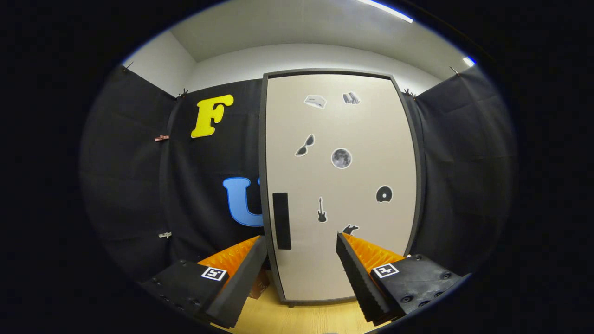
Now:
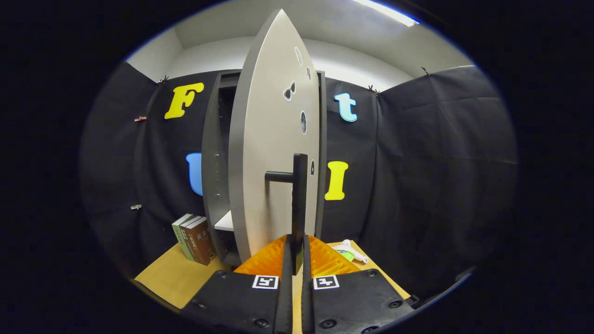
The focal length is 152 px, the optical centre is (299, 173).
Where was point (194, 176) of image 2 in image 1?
[235, 204]
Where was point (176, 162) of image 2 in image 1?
[210, 188]
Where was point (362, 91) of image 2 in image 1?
[401, 96]
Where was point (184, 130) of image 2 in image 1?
[218, 152]
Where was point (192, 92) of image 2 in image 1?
[220, 105]
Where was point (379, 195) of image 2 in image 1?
[432, 205]
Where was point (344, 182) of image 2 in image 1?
hidden
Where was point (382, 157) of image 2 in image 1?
[432, 164]
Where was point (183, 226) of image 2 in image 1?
hidden
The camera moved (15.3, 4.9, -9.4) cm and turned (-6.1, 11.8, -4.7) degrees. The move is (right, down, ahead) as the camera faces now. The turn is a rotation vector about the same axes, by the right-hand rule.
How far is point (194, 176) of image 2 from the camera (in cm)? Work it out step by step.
Same point in image 1: (235, 204)
Lens distortion: too large to triangulate
Depth ≈ 79.1 cm
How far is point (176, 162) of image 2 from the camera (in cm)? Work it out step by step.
Same point in image 1: (210, 188)
Lens distortion: too large to triangulate
Depth ≈ 74.8 cm
